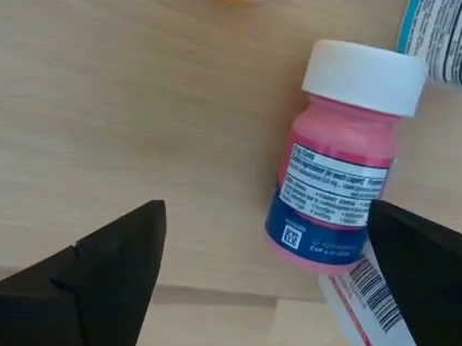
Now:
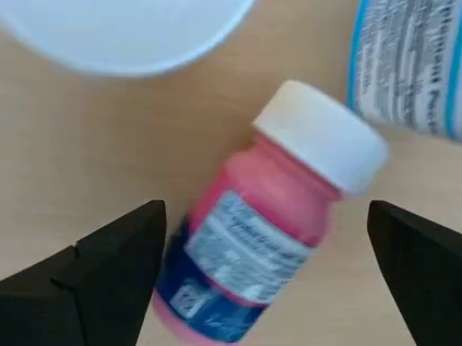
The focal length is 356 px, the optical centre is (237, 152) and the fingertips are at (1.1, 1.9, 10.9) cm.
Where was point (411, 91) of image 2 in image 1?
out of view
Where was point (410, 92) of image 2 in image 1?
[461, 51]
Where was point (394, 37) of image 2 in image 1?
[453, 3]
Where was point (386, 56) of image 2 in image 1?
[442, 20]
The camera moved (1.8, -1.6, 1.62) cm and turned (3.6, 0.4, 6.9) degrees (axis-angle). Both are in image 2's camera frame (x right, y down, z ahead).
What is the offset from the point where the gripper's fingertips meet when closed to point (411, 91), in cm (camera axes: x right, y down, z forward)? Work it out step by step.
Match in image 1: out of view, so can't triangulate
Depth: about 9.3 cm
Right of the camera = (x - centre x) * depth / focal length = (411 - 237) * 9.3 / 356 = 4.5 cm
Down from the camera = (y - centre y) * depth / focal length = (91 - 152) * 9.3 / 356 = -1.6 cm
From the fingertips = (right, down, depth) - fingertips = (4.5, -1.6, 9.3) - (1.1, 1.9, 10.9) = (3.4, -3.5, -1.6) cm
Between the fingers? no
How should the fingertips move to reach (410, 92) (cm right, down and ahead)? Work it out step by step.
Match in image 1: (461, 51)
Lens distortion: small
Corrected for the turn = (461, 51) rotated by (-3.6, -0.4, -6.9) degrees = (442, 50)
Shift in y = 50 - 92 = -42 px
Pixels from centre = 50 - 152 = -102 px
Depth = (focal length * move down - pixels from centre * move ahead) / shift = (356 * (-1.6) - (-102) * 1.62) / (-42) = (-569.6 - (-165.24)) / (-42) = -404.36 / (-42) = 9.6 cm
Right of the camera = (x - centre x) * depth / focal length = (410 - 237) * 9.6 / 356 = 4.7 cm
Down from the camera = (y - centre y) * depth / focal length = (92 - 152) * 9.6 / 356 = -1.6 cm
From the fingertips = (right, down, depth) - fingertips = (4.7, -1.6, 9.6) - (1.1, 1.9, 10.9) = (3.6, -3.5, -1.3) cm
Between the fingers? no
